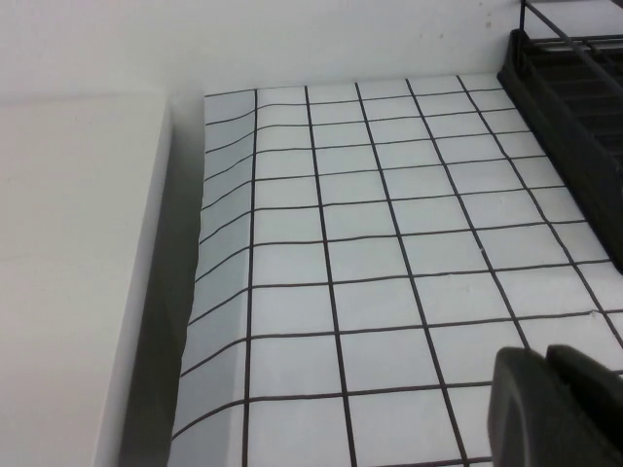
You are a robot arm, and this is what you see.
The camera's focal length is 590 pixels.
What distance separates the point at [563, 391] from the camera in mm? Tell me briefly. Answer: Estimated at 94 millimetres.
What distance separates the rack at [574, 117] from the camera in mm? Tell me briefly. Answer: Estimated at 410 millimetres.
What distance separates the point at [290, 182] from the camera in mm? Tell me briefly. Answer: Estimated at 419 millimetres.
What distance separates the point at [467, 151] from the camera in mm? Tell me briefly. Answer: Estimated at 449 millimetres.
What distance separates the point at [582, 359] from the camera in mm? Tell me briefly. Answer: Estimated at 106 millimetres.
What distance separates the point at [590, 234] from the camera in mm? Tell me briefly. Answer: Estimated at 364 millimetres.
